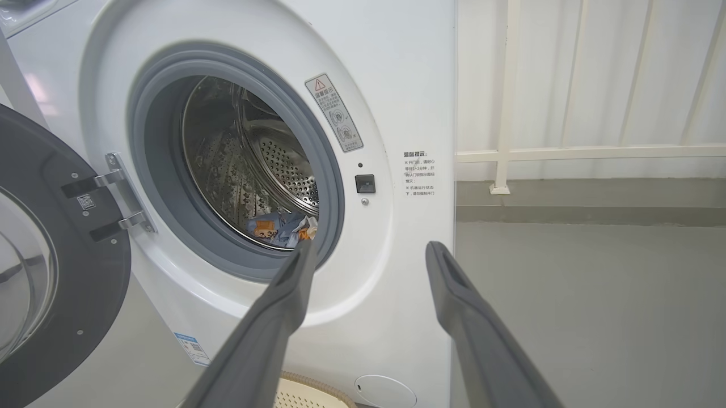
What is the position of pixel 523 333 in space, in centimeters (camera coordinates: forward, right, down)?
(58.8, 34.6, 27.8)

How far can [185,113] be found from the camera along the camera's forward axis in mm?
418

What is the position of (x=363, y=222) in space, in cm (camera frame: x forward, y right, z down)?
(33.4, 0.1, 2.2)

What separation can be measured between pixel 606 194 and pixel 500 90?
52.4 cm

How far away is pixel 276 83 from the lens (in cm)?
28.5

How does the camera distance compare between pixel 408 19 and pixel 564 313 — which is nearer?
pixel 408 19

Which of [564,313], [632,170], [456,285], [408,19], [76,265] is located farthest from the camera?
[632,170]

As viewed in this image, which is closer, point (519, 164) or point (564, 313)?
point (564, 313)

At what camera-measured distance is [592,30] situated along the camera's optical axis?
77.5 cm

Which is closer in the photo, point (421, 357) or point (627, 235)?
point (421, 357)

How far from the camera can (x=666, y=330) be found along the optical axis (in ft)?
1.742

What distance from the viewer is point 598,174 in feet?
3.310

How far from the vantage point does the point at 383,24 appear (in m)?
0.222

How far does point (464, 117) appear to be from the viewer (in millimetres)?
980

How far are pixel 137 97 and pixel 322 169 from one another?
0.260 metres

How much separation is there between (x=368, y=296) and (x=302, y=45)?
297mm

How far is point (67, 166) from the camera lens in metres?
0.354

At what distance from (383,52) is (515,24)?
83.2 cm

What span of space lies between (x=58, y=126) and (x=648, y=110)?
4.669 ft

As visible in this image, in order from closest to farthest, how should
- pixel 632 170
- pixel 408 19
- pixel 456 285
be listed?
pixel 456 285 → pixel 408 19 → pixel 632 170

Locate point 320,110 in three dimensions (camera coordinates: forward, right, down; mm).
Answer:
(285, -44, -97)

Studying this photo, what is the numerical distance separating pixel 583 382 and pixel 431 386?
12.23 inches

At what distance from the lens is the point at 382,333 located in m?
0.383
